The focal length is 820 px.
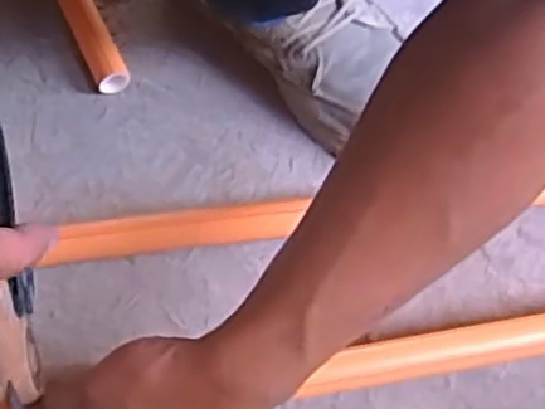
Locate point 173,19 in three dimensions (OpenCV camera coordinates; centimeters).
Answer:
(-8.4, -15.4, 66.5)

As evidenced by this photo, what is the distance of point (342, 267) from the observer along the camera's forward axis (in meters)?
0.37

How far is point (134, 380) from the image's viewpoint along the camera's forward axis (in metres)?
0.40

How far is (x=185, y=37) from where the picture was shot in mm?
660

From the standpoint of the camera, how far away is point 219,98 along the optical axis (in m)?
0.64

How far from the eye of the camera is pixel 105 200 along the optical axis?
0.58 meters

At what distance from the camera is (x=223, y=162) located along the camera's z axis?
0.61 m

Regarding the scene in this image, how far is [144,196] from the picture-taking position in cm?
58.7

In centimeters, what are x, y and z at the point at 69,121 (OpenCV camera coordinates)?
(-15.6, -6.4, 60.9)

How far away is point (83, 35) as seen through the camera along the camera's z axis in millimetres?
619

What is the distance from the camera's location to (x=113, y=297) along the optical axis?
547mm
